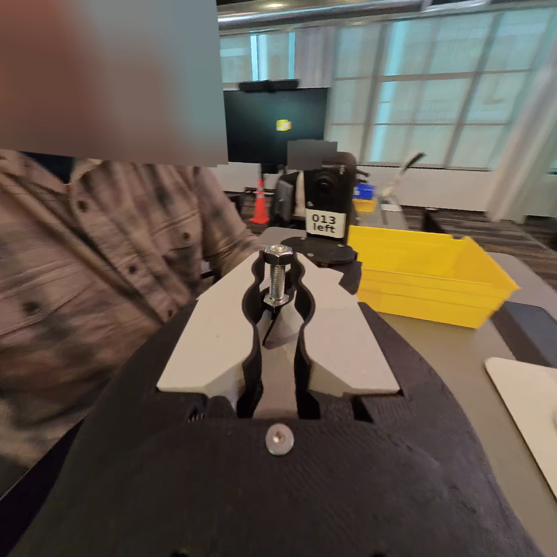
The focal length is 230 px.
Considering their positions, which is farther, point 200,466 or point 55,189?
point 55,189

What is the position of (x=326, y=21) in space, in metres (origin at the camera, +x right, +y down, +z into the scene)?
(0.698, -3.741, 3.395)

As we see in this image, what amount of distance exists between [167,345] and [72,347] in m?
0.282

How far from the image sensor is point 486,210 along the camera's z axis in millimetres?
4475

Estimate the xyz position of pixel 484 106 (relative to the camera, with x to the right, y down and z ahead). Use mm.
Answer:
(3383, -2822, 3830)

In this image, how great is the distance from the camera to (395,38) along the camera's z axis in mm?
3694

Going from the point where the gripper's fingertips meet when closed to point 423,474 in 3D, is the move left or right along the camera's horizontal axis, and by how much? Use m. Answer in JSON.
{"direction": "right", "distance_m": 0.028}

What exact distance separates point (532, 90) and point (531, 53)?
0.482m

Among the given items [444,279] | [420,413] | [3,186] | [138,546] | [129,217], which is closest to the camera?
[138,546]

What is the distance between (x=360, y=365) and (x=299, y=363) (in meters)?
0.020

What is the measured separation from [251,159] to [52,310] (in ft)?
13.254

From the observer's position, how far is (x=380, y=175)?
4.663m

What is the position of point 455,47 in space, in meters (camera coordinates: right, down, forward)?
(2.711, -3.536, 3.576)

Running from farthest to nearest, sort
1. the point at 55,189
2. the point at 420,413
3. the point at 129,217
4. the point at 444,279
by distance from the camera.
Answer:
the point at 444,279 → the point at 129,217 → the point at 55,189 → the point at 420,413

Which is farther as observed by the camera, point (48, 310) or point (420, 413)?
point (48, 310)

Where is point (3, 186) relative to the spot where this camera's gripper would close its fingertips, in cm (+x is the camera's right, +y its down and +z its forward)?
(-26.0, -7.2, 6.8)

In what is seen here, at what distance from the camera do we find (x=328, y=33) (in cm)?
378.0

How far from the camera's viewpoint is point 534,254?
3.115 metres

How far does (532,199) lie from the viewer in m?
3.927

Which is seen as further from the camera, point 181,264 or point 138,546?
point 181,264

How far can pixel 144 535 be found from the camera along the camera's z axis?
0.038m

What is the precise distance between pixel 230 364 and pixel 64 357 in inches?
12.12

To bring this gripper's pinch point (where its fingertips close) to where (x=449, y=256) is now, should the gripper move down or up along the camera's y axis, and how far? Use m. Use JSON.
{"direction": "up", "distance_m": 0.037}

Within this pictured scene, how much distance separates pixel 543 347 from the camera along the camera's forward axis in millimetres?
396

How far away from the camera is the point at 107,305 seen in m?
0.288

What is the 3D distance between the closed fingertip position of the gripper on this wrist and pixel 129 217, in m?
0.264

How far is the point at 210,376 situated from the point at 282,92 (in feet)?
13.269
